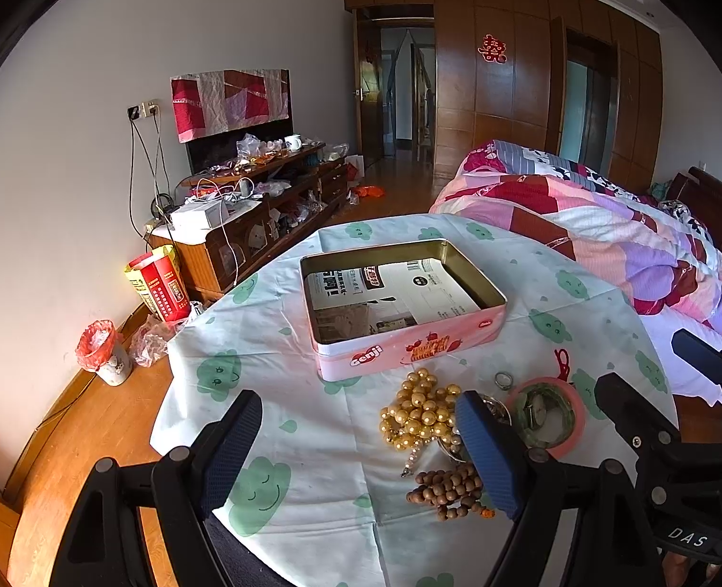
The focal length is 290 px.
<question>How far do you reckon the surface at (x=176, y=117) is from the surface at (x=178, y=467)?</question>
<answer>Approximately 58.8 inches.</answer>
<question>Straight-line distance, the surface at (x=349, y=205) to the surface at (x=129, y=437)?</question>
<answer>Approximately 82.9 inches.</answer>
<question>How far from the surface at (x=324, y=275) is the surface at (x=390, y=177)?</question>
<answer>Approximately 115.8 inches.</answer>
<question>What's the camera's distance to the surface at (x=176, y=117)?</question>
<answer>Approximately 38.2 inches.</answer>
